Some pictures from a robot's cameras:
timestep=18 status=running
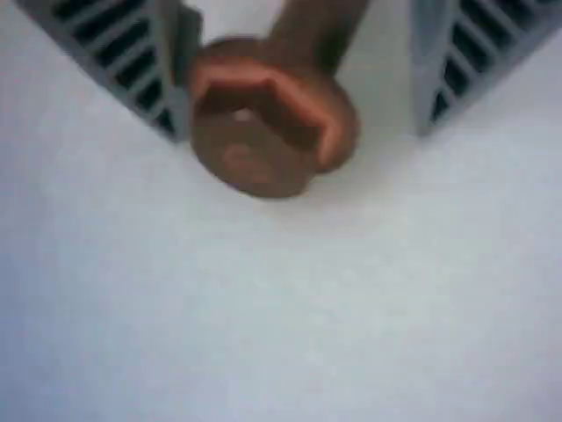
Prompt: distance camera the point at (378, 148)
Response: The point at (378, 148) has a depth from the camera of 117 mm.

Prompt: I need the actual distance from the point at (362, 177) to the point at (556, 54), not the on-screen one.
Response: The real-world distance between the point at (362, 177) and the point at (556, 54) is approximately 66 mm.

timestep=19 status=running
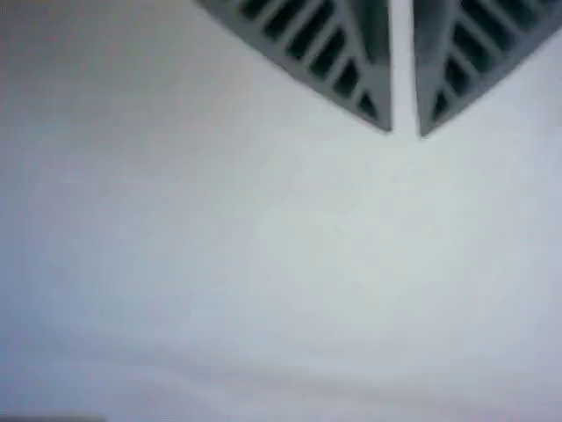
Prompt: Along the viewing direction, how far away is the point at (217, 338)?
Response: From the lens, the point at (217, 338) is about 195 mm away.

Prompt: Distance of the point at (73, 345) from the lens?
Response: Relative to the camera, the point at (73, 345) sits at a depth of 185 mm.

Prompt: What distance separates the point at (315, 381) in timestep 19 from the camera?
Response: The distance between the lens and the point at (315, 381) in timestep 19 is 191 mm.

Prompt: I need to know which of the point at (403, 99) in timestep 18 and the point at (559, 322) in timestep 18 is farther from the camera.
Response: Between the point at (403, 99) in timestep 18 and the point at (559, 322) in timestep 18, the more distant from the lens is the point at (559, 322) in timestep 18.

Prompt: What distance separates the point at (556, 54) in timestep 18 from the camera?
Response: Looking through the camera, the point at (556, 54) in timestep 18 is about 115 mm away.

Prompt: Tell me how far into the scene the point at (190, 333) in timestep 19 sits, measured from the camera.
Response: The estimated depth of the point at (190, 333) in timestep 19 from the camera is 195 mm.

